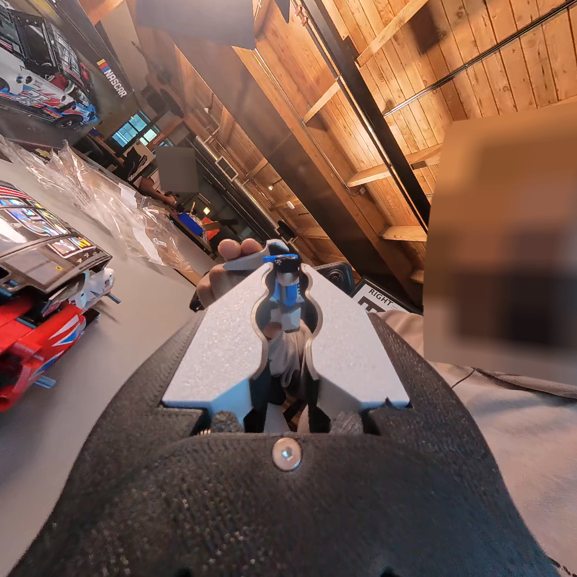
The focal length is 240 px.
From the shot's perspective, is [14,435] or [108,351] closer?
[14,435]

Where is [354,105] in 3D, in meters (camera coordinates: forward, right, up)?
(2.751, 0.746, 2.085)

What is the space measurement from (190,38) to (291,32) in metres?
1.380

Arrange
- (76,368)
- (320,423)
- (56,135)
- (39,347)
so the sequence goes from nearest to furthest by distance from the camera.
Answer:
(39,347) → (76,368) → (320,423) → (56,135)

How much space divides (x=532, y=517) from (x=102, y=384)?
1.164ft

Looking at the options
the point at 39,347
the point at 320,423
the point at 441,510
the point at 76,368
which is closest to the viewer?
the point at 441,510

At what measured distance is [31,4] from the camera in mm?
337

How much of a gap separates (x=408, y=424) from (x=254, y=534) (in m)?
0.041

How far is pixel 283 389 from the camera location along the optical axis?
47.5 centimetres

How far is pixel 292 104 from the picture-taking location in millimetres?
3647

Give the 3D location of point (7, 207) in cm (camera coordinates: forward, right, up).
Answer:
(13.7, -15.9, 4.6)

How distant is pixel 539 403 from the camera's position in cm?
25.4

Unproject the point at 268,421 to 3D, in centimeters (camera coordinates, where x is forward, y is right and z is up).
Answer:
(35.3, -2.9, -19.4)

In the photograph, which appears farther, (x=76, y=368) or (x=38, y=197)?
(x=38, y=197)

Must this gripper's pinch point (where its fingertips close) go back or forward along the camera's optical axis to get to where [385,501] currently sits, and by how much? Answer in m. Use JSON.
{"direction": "back", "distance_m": 0.109}

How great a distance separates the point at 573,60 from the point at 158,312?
300.4 centimetres

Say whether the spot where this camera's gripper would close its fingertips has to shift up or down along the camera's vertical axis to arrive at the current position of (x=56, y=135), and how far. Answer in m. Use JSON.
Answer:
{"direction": "up", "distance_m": 0.301}

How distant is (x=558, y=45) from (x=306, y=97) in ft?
9.513

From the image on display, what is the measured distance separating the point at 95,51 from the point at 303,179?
3976mm

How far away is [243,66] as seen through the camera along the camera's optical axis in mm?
3444

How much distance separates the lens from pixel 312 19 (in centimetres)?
230.9

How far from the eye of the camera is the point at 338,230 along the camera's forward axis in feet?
15.129

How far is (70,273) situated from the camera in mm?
140

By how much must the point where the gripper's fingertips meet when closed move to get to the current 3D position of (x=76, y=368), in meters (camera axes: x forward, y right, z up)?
(0.024, -0.155, -0.073)

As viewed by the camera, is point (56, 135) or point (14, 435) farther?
point (56, 135)

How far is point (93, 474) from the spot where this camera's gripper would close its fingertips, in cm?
12.2

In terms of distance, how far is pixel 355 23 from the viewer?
97.78 inches
